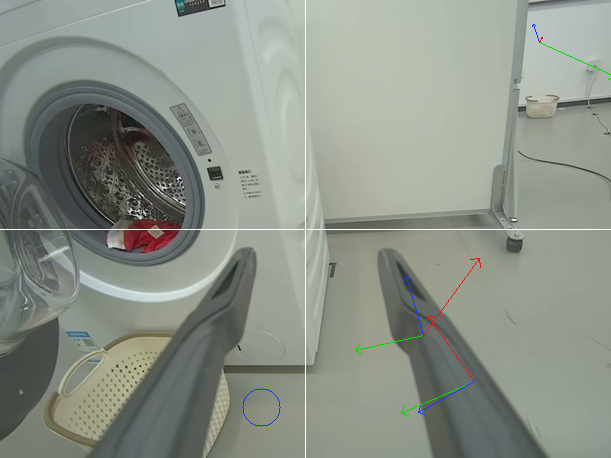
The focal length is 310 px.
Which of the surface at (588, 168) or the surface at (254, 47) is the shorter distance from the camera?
It's the surface at (254, 47).

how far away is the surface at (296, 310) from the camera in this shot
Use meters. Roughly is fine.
I'd estimate 0.57 meters.

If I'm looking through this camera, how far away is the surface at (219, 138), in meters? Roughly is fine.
That's 0.46 meters.

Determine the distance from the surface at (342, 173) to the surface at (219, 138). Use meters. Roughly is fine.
0.60 meters

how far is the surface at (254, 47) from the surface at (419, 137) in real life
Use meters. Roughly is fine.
Roughly 0.62 meters in a straight line.

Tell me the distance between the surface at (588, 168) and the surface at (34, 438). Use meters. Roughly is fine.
About 1.96 meters.

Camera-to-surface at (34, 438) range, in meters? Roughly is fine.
0.60 meters.

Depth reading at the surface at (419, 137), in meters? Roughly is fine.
Approximately 0.92 meters.

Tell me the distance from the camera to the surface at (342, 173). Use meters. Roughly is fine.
That's 1.00 meters.

